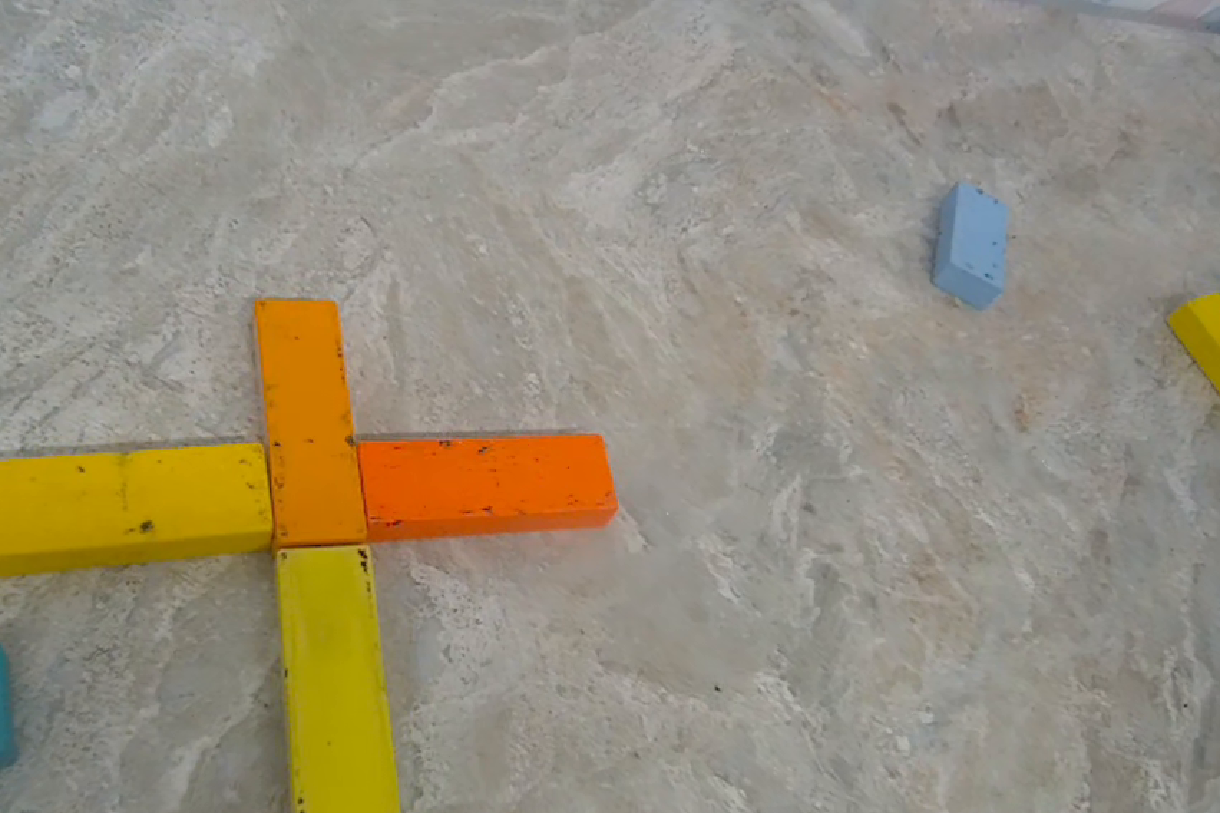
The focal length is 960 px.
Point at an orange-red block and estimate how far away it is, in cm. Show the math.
Pixel: (482, 485)
Edges: (363, 492), (613, 477)
Size in the image = √((613 − 363)² + (492 − 477)²) = 250 px
True size ≈ 8.7 cm
Distance = focal length × true size / size in the image = 960 × 8.7 / 250 = 33.4 cm
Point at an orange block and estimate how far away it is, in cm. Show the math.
Pixel: (307, 425)
Edges: (300, 301), (322, 544)
Size in the image = √((322 − 300)² + (544 − 301)²) = 244 px
True size ≈ 8.3 cm
Distance = focal length × true size / size in the image = 960 × 8.3 / 244 = 32.7 cm
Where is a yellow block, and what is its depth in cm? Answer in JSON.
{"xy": [102, 508], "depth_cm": 27.9}
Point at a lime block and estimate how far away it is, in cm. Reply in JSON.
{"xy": [337, 713], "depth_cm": 27.4}
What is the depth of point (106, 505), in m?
0.279
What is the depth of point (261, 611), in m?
0.295
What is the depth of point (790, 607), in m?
0.353
